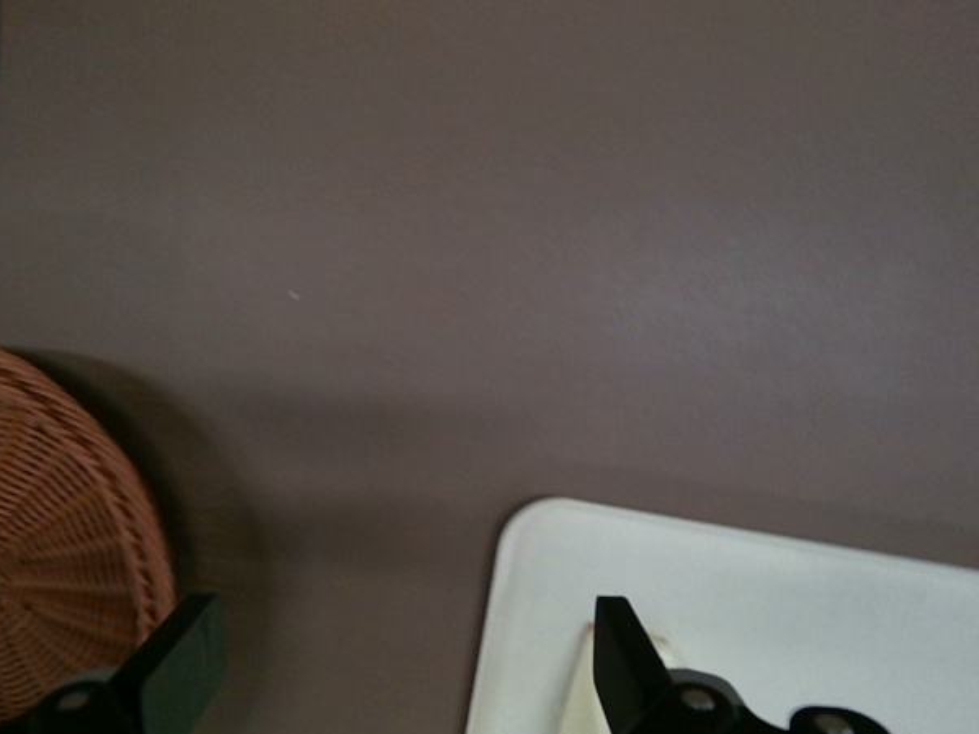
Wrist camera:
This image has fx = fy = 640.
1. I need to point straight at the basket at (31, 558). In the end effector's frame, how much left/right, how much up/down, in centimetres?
23.7 left and 7.3 down
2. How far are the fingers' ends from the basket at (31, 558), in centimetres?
31.6
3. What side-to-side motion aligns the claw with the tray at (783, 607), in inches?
7.6 right
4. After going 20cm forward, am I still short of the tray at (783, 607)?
nope
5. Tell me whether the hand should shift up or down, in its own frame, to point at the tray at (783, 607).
down
